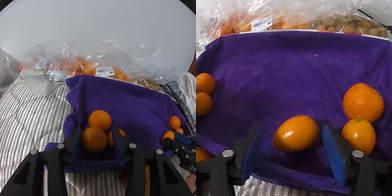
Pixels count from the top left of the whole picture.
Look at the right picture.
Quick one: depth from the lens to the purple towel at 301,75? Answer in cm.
It's roughly 20cm from the lens.
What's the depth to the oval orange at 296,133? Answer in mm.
113mm or so.
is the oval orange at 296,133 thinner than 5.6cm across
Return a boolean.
True
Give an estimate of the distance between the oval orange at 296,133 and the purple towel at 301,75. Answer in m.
0.10m or so.
